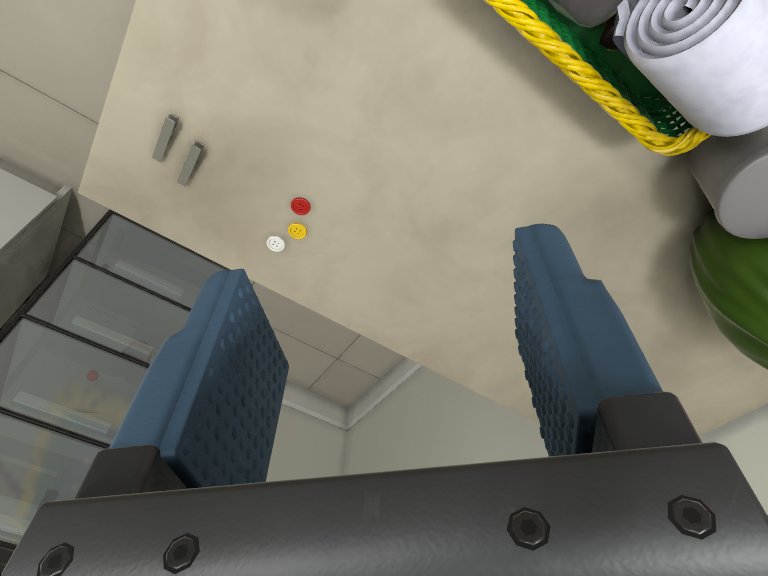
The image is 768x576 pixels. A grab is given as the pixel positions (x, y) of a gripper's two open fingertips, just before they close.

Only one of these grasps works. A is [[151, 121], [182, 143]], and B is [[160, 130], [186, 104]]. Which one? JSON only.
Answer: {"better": "A", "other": "finger_hits_object"}

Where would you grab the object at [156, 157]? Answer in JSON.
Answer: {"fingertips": [[149, 129], [180, 148]]}

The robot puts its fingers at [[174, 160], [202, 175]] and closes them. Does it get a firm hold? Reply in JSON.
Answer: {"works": true}

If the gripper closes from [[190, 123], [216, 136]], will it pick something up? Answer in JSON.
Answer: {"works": false, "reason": "misses"}

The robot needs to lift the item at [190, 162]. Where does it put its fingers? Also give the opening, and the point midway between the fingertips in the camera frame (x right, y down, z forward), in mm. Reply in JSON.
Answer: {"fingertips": [[175, 156], [204, 173]], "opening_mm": 31, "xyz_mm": [-196, -125, 501]}

